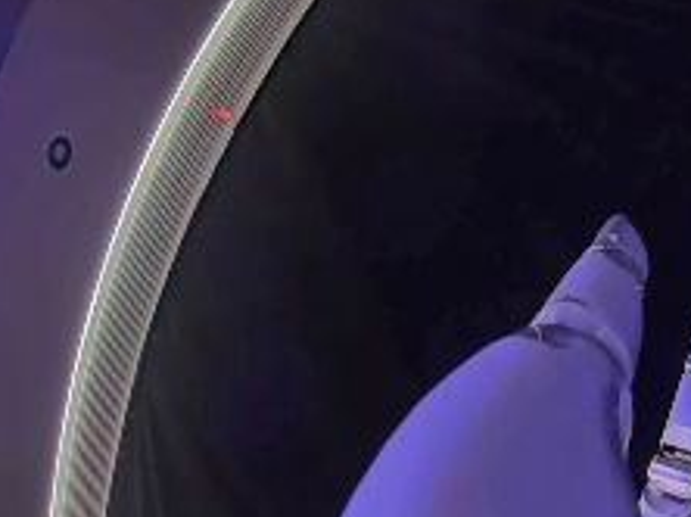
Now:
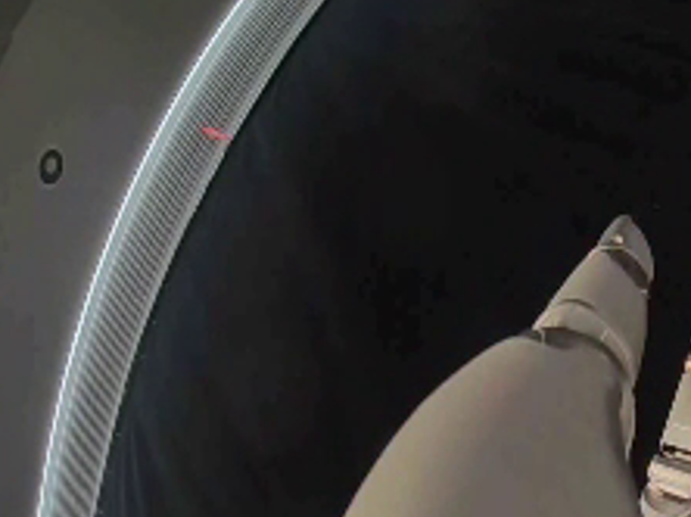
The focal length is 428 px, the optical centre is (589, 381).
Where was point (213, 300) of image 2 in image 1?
[223, 277]
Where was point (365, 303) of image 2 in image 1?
[377, 273]
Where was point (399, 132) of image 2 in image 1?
[408, 105]
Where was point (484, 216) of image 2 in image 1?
[494, 185]
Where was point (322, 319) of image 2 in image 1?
[334, 290]
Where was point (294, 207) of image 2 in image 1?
[303, 182]
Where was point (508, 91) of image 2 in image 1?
[516, 63]
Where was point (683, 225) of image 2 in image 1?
[690, 191]
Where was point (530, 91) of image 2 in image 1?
[538, 63]
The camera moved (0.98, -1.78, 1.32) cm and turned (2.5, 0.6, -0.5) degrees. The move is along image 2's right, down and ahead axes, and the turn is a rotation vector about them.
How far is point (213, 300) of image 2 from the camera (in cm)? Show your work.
In image 1: (223, 277)
Lens distortion: too large to triangulate
Depth ≈ 74.5 cm
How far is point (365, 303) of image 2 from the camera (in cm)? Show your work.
In image 1: (377, 273)
Lens distortion: too large to triangulate
Depth ≈ 69.9 cm
